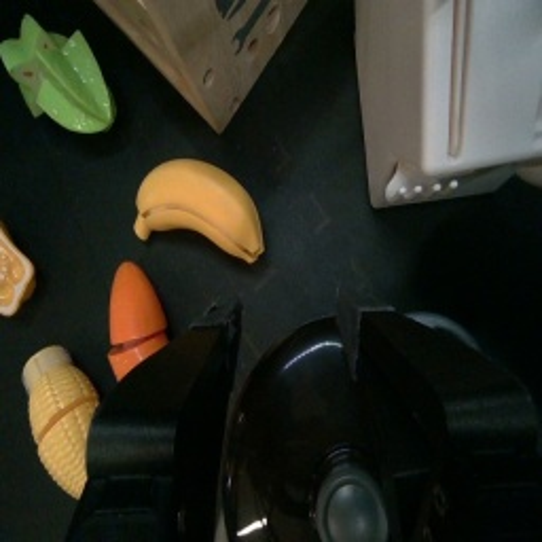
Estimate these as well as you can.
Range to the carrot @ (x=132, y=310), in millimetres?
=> Around 198 millimetres.
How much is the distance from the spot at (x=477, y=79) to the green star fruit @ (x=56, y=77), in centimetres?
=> Around 24.4 centimetres, point to point.
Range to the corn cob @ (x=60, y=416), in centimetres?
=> Roughly 19.2 centimetres from the viewpoint.
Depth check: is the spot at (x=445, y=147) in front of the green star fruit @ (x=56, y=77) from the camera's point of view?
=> Yes.
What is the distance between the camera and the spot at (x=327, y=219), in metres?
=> 0.208 metres or so.
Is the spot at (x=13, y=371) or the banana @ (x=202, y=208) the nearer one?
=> The banana @ (x=202, y=208) is nearer.
